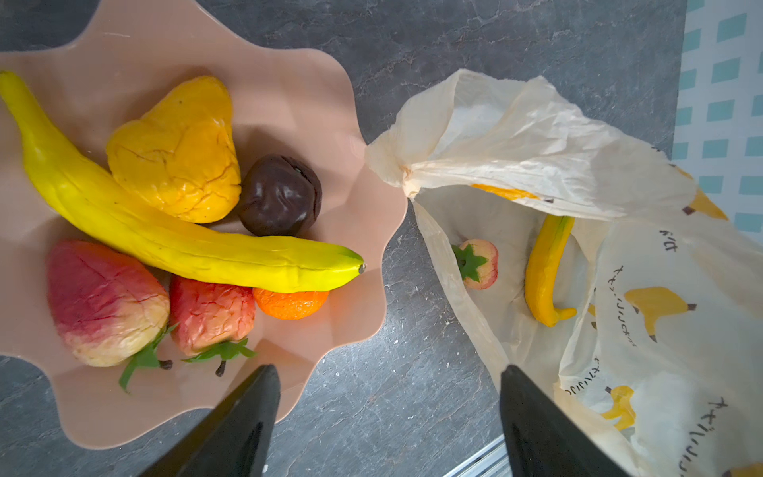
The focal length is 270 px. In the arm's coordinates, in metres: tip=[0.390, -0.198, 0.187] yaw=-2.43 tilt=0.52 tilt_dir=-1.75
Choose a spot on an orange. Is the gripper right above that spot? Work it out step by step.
Orange: at (289, 303)
Going straight down, the gripper lands at: (327, 294)
Gap right in the picture ≈ -0.022 m
Gap up in the picture ≈ -0.013 m
Picture right, in the arm's axes = (cos(yaw), sin(yaw)) = (cos(-2.43), sin(-2.43)) = (-0.757, -0.653)
Picture up, in the arm's axes = (-sin(yaw), cos(yaw)) = (0.653, -0.757)
Move = gap right * picture right + gap up * picture up = -0.022 * (-0.757, -0.653) + (-0.013) * (0.653, -0.757) = (0.008, 0.024) m
Target = tip + move = (0.390, -0.198) + (0.008, 0.024) = (0.398, -0.174) m
Length of the move = sqrt(0.008^2 + 0.024^2) = 0.025 m
Lined up (within 0.02 m)? 0.025 >= 0.02, so no
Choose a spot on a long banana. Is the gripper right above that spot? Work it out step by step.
Long banana: at (165, 235)
Going straight down, the gripper lands at: (327, 294)
Gap right in the picture ≈ -0.091 m
Gap up in the picture ≈ 0.037 m
Picture right, in the arm's axes = (cos(yaw), sin(yaw)) = (cos(-2.43), sin(-2.43)) = (-0.757, -0.653)
Picture up, in the arm's axes = (-sin(yaw), cos(yaw)) = (0.653, -0.757)
Move = gap right * picture right + gap up * picture up = -0.091 * (-0.757, -0.653) + 0.037 * (0.653, -0.757) = (0.093, 0.031) m
Target = tip + move = (0.390, -0.198) + (0.093, 0.031) = (0.483, -0.167) m
Length of the move = sqrt(0.093^2 + 0.031^2) = 0.098 m
Lined up (within 0.02 m)? 0.098 >= 0.02, so no
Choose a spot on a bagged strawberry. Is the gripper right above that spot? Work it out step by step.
Bagged strawberry: at (479, 263)
Going straight down, the gripper lands at: (327, 294)
Gap right in the picture ≈ 0.170 m
Gap up in the picture ≈ -0.010 m (measured parallel to the ground, though from here the point appears above the landing spot)
Picture right, in the arm's axes = (cos(yaw), sin(yaw)) = (cos(-2.43), sin(-2.43)) = (-0.757, -0.653)
Picture up, in the arm's axes = (-sin(yaw), cos(yaw)) = (0.653, -0.757)
Move = gap right * picture right + gap up * picture up = 0.170 * (-0.757, -0.653) + (-0.010) * (0.653, -0.757) = (-0.135, -0.103) m
Target = tip + move = (0.390, -0.198) + (-0.135, -0.103) = (0.255, -0.301) m
Length of the move = sqrt((-0.135)^2 + (-0.103)^2) = 0.170 m
Lined up (within 0.02 m)? 0.170 >= 0.02, so no
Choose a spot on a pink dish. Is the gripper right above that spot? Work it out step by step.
Pink dish: at (289, 83)
Going straight down, the gripper lands at: (327, 294)
Gap right in the picture ≈ -0.014 m
Gap up in the picture ≈ 0.129 m
Picture right, in the arm's axes = (cos(yaw), sin(yaw)) = (cos(-2.43), sin(-2.43)) = (-0.757, -0.653)
Picture up, in the arm's axes = (-sin(yaw), cos(yaw)) = (0.653, -0.757)
Move = gap right * picture right + gap up * picture up = -0.014 * (-0.757, -0.653) + 0.129 * (0.653, -0.757) = (0.095, -0.089) m
Target = tip + move = (0.390, -0.198) + (0.095, -0.089) = (0.485, -0.287) m
Length of the move = sqrt(0.095^2 + (-0.089)^2) = 0.130 m
Lined up (within 0.02 m)? 0.130 >= 0.02, so no
